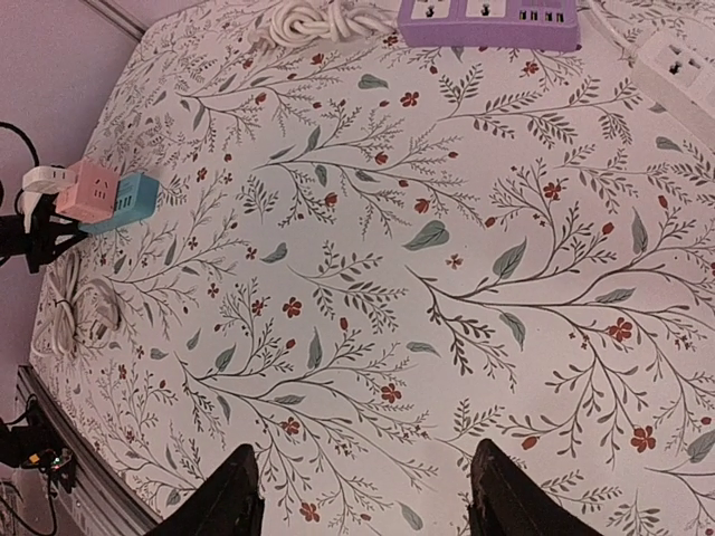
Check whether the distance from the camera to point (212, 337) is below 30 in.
Yes.
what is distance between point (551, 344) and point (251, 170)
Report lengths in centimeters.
About 30.2 cm.
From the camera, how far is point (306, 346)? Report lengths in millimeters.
Somewhere near 291 mm.
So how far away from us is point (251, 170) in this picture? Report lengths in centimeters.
Somewhere near 35.6 cm.
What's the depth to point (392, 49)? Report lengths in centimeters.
32.2 cm, roughly.
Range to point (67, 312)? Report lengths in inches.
The camera is 18.1 in from point (67, 312).
